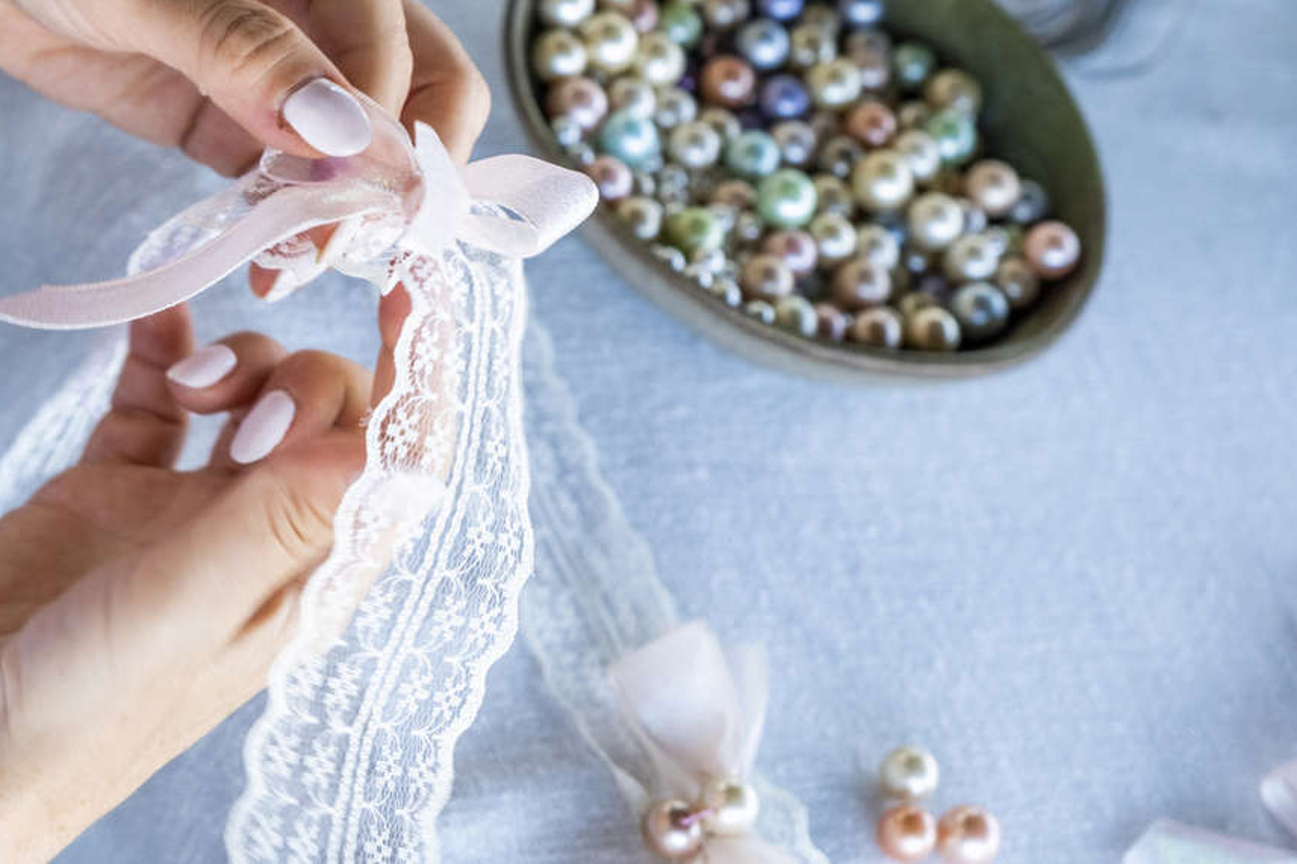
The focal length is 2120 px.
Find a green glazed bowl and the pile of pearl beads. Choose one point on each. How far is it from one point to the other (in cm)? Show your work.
Green glazed bowl: at (916, 11), depth ≈ 51.1 cm
Pile of pearl beads: at (792, 152), depth ≈ 50.3 cm
Gap in the image plane ≈ 4.7 cm
Depth gap = 51.1 - 50.3 = 0.8 cm
Straight-line distance = √(gap in the image plane² + depth gap²) = √(4.7² + 0.8²) = 4.8 cm
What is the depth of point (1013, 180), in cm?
49.1
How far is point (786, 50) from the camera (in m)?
0.508
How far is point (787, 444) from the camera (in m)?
0.441
